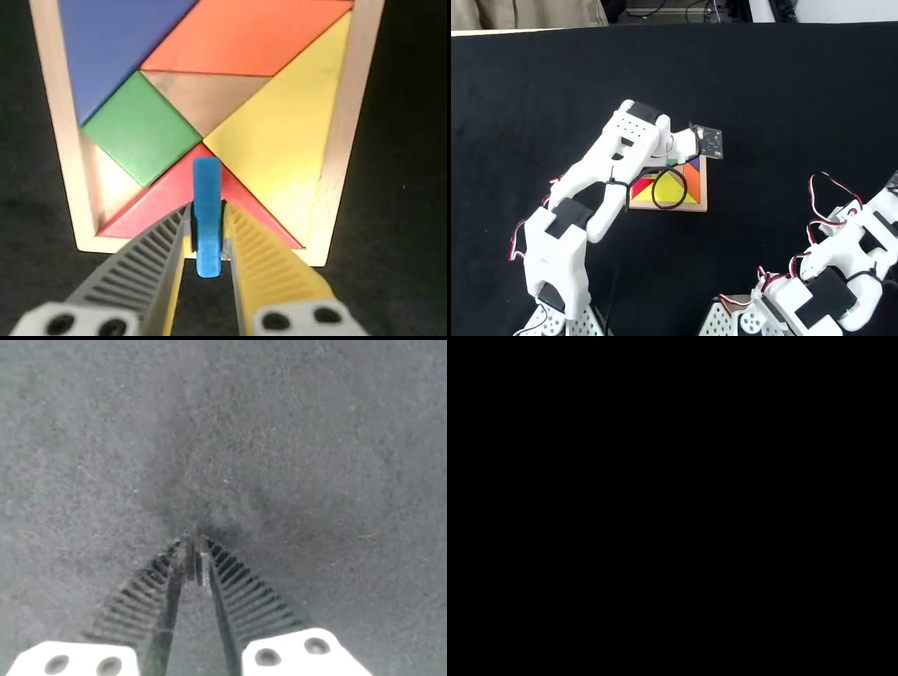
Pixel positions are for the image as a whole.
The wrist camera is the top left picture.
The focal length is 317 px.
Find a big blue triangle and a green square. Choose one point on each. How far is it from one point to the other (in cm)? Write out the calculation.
Big blue triangle: at (105, 50), depth ≈ 12.0 cm
Green square: at (139, 130), depth ≈ 13.4 cm
Offset across the image ≈ 3.0 cm
Depth offset = 13.4 − 12.0 = 1.4 cm
Straight-line distance = √(offset across the image² + depth offset²) = √(3.0² + 1.4²) = 3.3 cm
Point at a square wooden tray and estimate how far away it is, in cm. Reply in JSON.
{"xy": [335, 160], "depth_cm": 13.3}
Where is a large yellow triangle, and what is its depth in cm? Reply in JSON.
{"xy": [279, 147], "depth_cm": 13.3}
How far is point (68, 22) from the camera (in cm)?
11.7
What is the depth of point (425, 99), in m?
0.122
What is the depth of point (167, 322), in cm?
9.0
